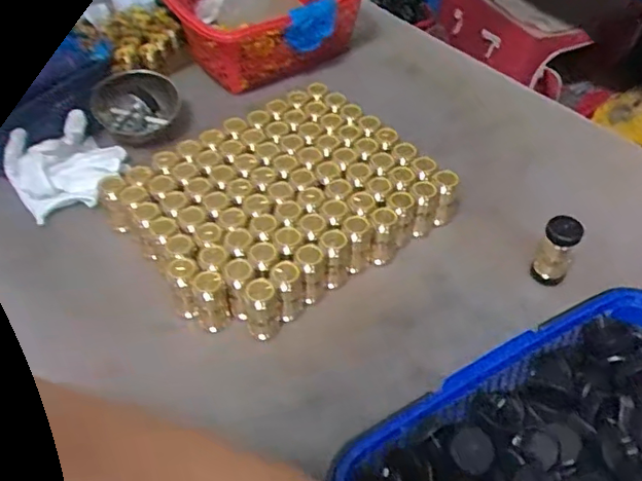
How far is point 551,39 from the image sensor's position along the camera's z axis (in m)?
1.526

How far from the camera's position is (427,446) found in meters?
0.445

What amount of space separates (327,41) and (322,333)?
1.460 ft

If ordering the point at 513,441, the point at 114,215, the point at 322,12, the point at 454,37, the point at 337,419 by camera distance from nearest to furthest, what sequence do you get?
1. the point at 513,441
2. the point at 337,419
3. the point at 114,215
4. the point at 322,12
5. the point at 454,37

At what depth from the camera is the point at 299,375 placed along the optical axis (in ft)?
1.872

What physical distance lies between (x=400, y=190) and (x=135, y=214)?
286 millimetres

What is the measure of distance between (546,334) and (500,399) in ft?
0.222

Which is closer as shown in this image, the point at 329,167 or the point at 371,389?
the point at 371,389

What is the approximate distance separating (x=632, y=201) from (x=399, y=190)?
277 mm

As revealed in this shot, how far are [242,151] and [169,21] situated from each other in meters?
0.343

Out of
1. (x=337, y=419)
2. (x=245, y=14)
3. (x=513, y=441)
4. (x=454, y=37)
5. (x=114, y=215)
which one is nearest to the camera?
(x=513, y=441)

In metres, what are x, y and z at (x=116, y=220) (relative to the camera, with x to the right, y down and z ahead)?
(-0.232, -0.023, 0.683)

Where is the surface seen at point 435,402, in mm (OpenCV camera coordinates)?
(87, 123, 459)

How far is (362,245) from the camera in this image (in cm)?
64.1

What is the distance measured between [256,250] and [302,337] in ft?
0.323

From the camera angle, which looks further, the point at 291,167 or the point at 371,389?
the point at 291,167

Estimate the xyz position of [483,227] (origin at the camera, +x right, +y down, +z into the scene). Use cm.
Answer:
(19.1, -1.5, 70.9)

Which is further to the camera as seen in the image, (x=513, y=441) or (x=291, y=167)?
(x=291, y=167)

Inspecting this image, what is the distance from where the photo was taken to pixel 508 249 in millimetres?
679

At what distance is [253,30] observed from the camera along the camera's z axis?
2.598 ft

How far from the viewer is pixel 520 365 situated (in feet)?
1.615

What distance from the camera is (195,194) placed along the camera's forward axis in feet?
2.123

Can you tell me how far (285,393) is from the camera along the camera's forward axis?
1.847ft
